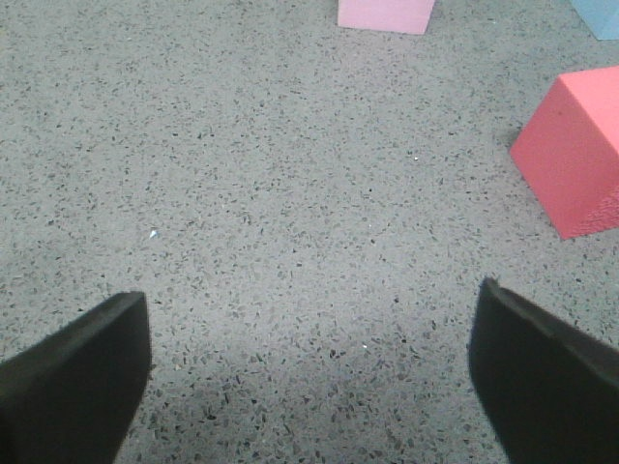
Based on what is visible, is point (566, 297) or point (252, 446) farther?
point (566, 297)

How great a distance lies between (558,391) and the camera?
2.96 inches

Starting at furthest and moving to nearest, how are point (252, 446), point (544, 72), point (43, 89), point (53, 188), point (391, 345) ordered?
point (544, 72), point (43, 89), point (53, 188), point (391, 345), point (252, 446)

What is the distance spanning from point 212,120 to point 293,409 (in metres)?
0.168

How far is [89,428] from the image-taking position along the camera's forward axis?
0.077 m

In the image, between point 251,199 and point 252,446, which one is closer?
point 252,446

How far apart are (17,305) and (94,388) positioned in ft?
0.542

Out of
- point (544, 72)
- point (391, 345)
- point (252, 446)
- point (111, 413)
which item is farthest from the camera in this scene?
point (544, 72)

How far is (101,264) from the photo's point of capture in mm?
227

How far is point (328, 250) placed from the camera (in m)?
0.239

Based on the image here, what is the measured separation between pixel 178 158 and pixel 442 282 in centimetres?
15.6

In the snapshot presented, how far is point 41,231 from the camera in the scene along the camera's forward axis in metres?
0.234

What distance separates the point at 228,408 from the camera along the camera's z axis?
19.6 centimetres

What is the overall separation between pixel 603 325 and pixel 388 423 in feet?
0.381

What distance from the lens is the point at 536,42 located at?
34.4 cm

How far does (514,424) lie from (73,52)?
31.8cm

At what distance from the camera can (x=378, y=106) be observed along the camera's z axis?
29.8 cm

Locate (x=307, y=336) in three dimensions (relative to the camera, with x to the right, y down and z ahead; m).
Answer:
(-0.001, 0.057, 0.214)

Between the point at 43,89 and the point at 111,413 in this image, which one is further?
the point at 43,89

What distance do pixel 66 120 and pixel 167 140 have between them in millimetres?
60

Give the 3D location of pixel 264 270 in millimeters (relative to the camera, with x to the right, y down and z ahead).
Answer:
(-22, 29, 231)

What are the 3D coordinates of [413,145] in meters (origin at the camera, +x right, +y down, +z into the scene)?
(0.061, -0.039, 0.282)

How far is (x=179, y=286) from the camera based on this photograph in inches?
8.78
